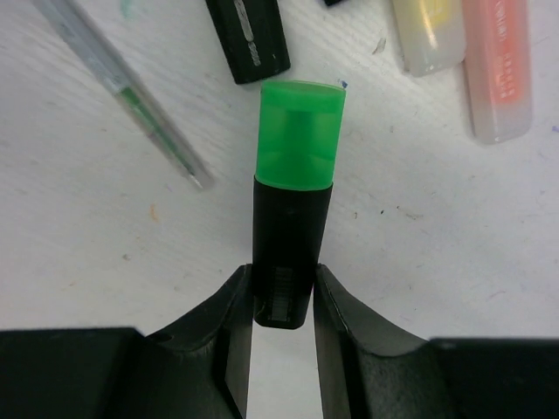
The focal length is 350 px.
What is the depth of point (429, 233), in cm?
18.2
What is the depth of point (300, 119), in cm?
10.7
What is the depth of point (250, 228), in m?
0.178
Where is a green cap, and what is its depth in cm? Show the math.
Position in the image: (301, 113)
Endpoints: (291, 189), (304, 82)
Span in the image = sqrt((304 - 291)**2 + (189 - 82)**2) = 108 px
True span ~ 3.5 cm
Distance = focal length * true span / span in the image = 350 * 3.5 / 108 = 11.3 cm
